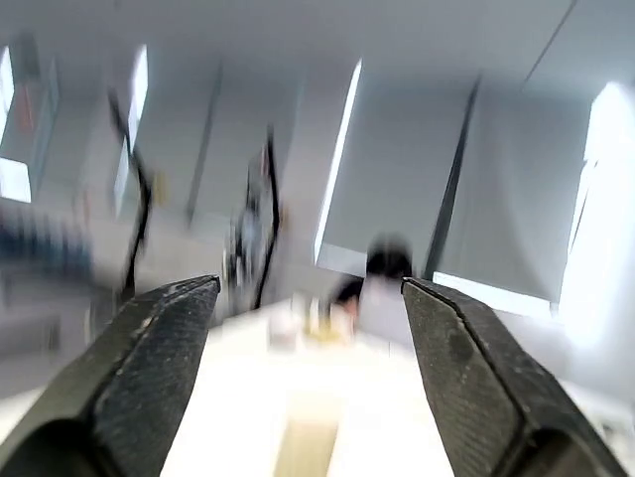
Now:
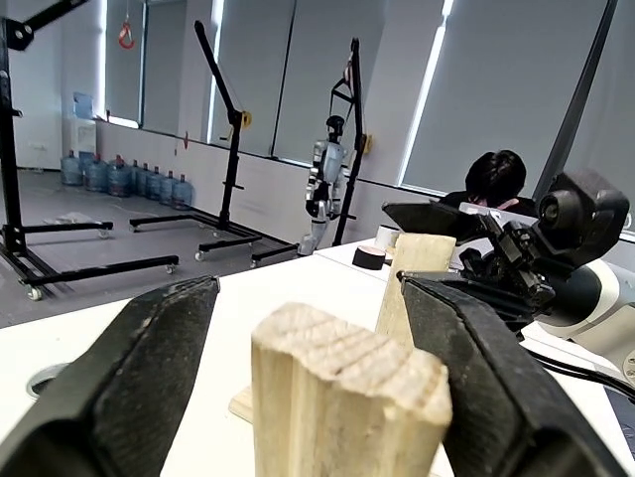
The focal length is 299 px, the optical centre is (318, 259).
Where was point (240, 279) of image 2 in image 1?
hidden
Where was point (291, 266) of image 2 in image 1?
hidden
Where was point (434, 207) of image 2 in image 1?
moved
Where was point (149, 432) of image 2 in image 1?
on the gripper
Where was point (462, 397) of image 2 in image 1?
on the gripper
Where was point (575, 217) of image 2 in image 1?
hidden
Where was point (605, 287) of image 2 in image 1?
hidden
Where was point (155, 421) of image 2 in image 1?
on the gripper
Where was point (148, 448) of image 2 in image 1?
on the gripper
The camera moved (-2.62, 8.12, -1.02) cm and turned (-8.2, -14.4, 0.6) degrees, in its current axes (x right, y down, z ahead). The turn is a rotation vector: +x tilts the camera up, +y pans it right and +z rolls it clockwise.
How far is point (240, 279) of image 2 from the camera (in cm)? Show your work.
In image 1: hidden, so can't triangulate
Depth by eye ≈ 60.8 cm
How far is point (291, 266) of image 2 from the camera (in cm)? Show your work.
In image 1: hidden, so can't triangulate
Depth by eye ≈ 74.8 cm
